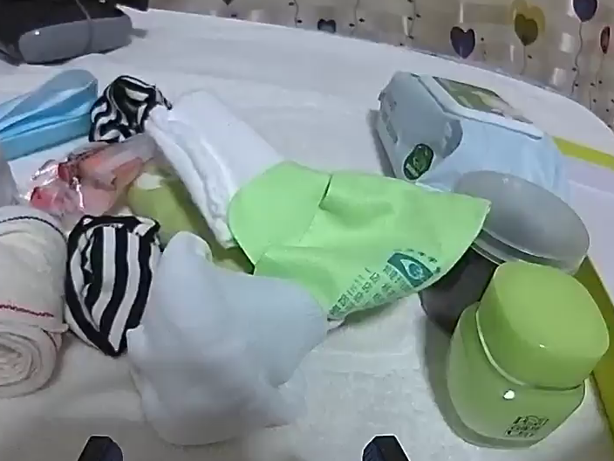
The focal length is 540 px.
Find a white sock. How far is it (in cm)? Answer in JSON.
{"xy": [214, 347], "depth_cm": 16.3}
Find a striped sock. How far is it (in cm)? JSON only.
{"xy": [110, 285], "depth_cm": 21.3}
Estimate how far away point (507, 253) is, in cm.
19.6
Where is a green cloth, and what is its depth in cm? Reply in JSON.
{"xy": [337, 233], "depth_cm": 20.5}
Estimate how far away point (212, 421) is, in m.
0.175
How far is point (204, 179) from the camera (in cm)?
21.7
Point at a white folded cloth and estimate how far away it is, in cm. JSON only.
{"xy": [214, 154], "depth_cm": 22.8}
